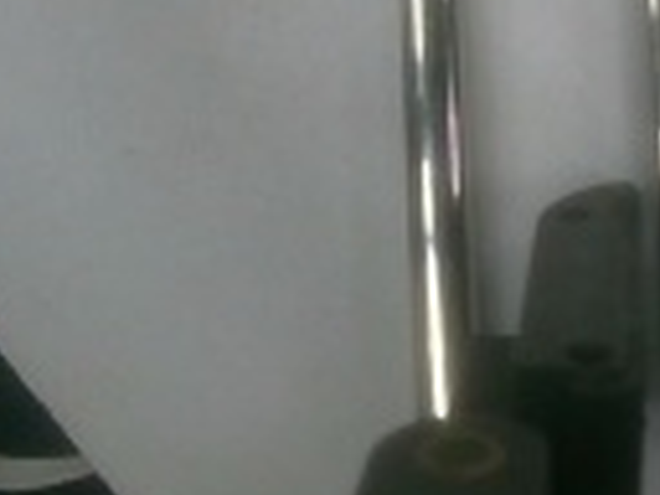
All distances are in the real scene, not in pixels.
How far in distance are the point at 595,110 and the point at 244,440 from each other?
0.050 meters

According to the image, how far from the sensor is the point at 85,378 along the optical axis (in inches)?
4.90

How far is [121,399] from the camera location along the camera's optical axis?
12.4cm

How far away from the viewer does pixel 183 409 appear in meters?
0.123

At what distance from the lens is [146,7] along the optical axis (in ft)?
0.377

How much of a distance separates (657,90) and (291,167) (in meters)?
0.037

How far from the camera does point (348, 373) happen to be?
118mm

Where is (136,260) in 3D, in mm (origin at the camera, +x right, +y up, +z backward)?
(-19, -1, -121)

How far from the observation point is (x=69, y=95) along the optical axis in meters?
0.119

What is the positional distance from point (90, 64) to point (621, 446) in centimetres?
7.0

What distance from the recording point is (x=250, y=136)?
11.5cm

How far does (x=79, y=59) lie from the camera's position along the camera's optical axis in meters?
0.118

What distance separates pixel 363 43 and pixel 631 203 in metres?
0.030

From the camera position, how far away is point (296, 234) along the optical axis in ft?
0.382

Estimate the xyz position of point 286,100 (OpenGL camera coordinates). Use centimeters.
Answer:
(-0.4, 1.4, -11.4)

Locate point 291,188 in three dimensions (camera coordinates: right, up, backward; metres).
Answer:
(-0.003, 0.006, -0.116)
